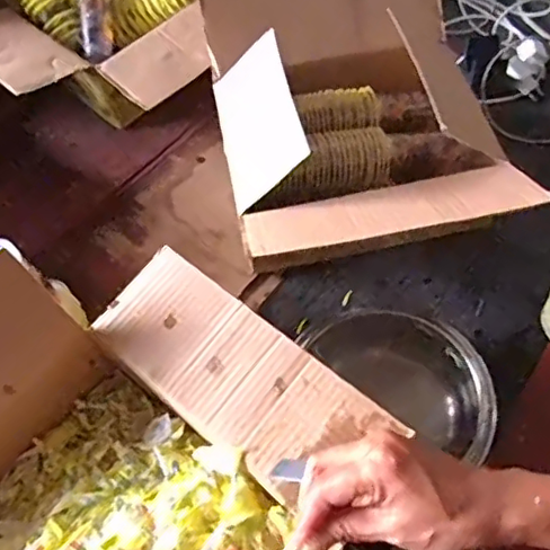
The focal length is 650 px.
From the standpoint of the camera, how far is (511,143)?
0.96 metres

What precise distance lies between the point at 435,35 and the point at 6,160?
25.97 inches

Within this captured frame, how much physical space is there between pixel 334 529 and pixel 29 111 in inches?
34.17

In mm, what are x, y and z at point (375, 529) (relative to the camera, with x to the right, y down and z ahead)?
(61, 153, 400)

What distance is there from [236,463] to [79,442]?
20.0 centimetres

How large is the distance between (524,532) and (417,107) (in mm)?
590

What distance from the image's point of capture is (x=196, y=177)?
96.9cm

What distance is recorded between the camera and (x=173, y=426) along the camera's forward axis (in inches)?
26.46

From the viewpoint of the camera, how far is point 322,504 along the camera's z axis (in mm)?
405

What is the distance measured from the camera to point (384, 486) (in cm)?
38.7

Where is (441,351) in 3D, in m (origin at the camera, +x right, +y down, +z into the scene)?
(0.189, 0.086, 0.739)

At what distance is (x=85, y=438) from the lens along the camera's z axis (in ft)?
2.35

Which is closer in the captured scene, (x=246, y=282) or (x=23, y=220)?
(x=246, y=282)

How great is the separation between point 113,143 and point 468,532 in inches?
31.95

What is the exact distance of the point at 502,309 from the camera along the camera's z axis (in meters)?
0.83

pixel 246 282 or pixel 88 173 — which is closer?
pixel 246 282

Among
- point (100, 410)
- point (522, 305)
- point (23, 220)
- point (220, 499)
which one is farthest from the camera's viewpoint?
point (23, 220)

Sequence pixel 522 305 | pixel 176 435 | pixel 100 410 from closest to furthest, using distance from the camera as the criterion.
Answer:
1. pixel 176 435
2. pixel 100 410
3. pixel 522 305

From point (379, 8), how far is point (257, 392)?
1.804 ft

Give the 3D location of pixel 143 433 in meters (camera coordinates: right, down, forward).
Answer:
(-0.135, 0.163, 0.692)

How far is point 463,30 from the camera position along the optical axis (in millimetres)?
1079

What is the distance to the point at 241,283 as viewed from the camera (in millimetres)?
869

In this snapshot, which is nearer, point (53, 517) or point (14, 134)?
point (53, 517)
